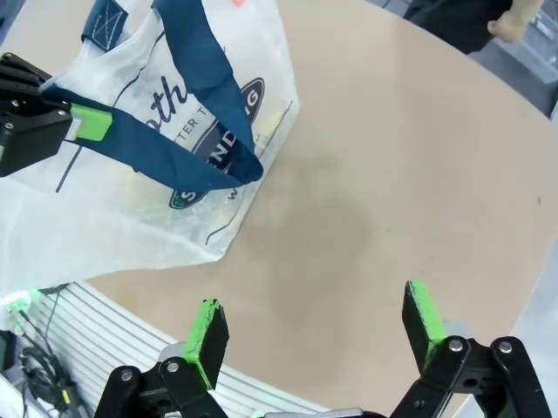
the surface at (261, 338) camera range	430 mm.
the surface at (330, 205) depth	414 mm.
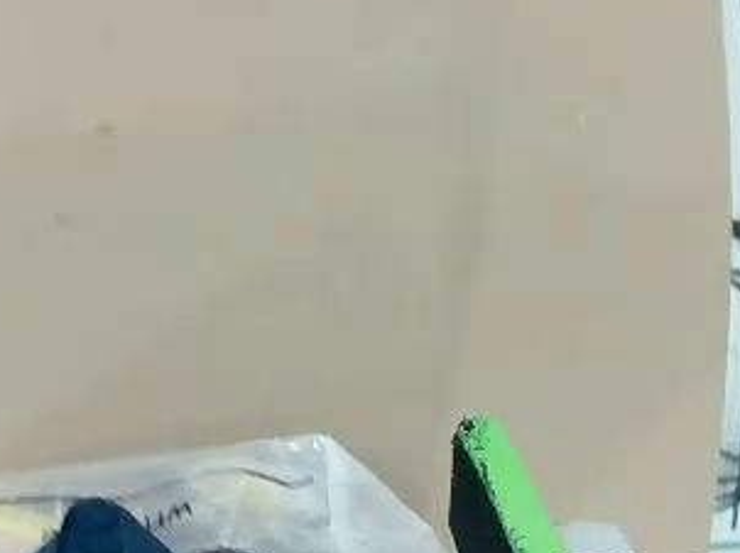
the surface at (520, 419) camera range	530 mm.
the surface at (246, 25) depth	525 mm.
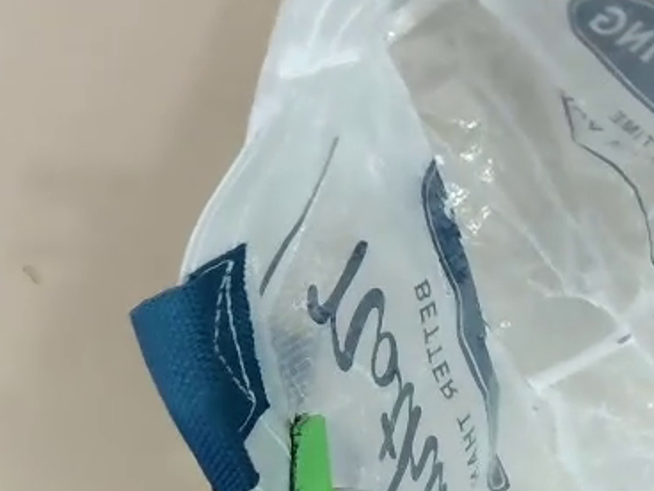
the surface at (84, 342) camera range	356 mm.
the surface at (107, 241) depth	353 mm.
